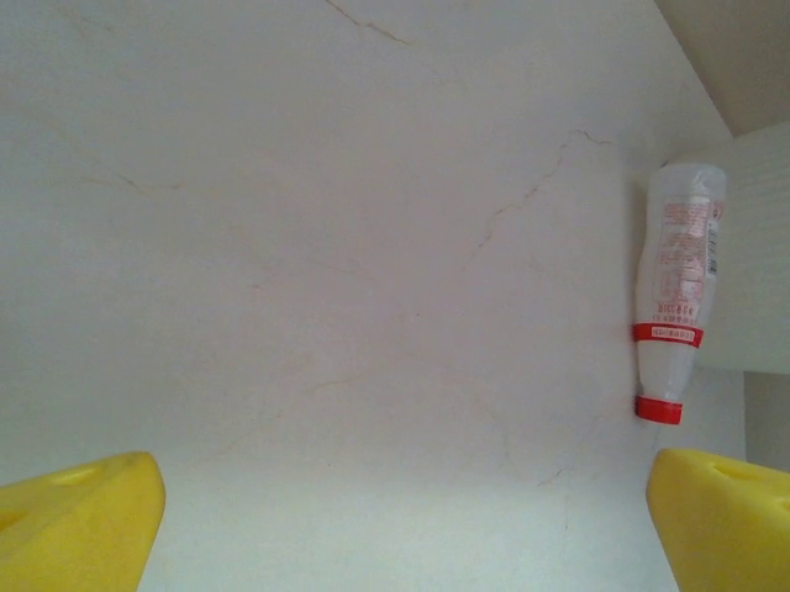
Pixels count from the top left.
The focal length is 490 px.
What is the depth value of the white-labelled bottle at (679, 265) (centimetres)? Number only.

36.1

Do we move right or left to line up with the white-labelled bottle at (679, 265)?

right

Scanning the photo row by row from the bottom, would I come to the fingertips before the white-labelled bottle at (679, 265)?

yes

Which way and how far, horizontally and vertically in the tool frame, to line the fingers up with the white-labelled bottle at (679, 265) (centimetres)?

right 20.9 and down 6.4

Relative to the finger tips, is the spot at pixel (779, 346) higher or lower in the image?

higher

